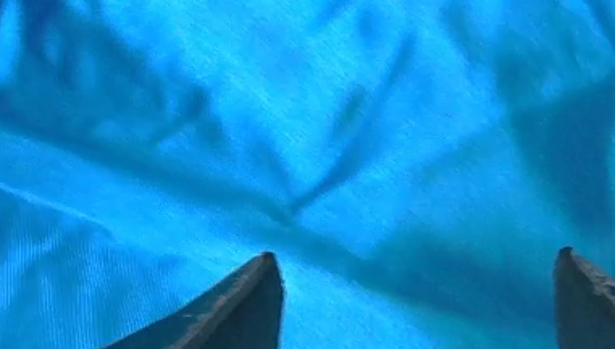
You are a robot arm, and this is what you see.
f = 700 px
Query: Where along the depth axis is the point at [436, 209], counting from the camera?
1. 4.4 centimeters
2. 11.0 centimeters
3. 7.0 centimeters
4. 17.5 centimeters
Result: 4
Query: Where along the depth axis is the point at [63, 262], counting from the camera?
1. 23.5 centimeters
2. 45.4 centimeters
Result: 1
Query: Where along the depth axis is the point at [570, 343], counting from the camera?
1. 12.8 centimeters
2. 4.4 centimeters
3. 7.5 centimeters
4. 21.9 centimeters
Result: 1
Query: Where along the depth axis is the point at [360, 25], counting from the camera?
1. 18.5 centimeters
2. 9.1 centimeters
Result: 1
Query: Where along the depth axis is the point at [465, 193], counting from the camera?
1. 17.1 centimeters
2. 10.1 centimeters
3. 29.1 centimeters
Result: 1
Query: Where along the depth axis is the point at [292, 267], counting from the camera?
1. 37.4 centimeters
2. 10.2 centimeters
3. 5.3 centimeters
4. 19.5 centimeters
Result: 4
